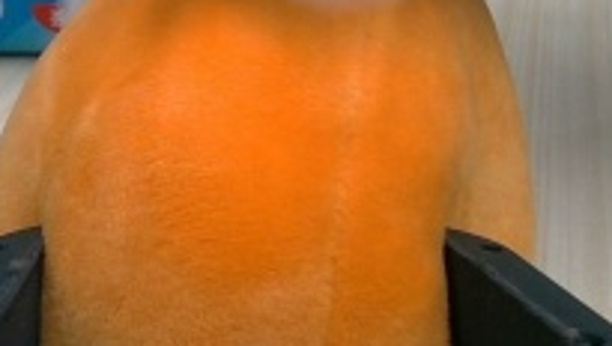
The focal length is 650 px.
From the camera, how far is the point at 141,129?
0.080m

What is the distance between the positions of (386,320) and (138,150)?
0.037m

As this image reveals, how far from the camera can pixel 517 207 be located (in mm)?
116

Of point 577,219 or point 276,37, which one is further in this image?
point 577,219

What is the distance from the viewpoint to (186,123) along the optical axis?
0.080m

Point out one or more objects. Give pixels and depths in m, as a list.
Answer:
- orange plush toy (264, 290): 0.076 m

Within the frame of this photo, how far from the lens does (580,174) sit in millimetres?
248

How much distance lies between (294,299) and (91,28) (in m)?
0.052

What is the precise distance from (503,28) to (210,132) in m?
0.261

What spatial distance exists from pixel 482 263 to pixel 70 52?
0.065 m

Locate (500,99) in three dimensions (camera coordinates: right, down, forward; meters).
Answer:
(0.035, -0.013, 0.130)

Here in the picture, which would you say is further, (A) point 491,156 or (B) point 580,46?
(B) point 580,46

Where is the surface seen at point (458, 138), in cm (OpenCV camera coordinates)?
(2.1, -0.5, 9.7)

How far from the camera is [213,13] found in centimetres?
9.2

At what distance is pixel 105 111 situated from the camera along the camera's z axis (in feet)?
0.270

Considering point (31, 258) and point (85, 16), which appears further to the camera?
point (85, 16)

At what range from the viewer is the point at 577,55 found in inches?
11.89

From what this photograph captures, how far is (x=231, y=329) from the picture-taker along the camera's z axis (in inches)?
2.95
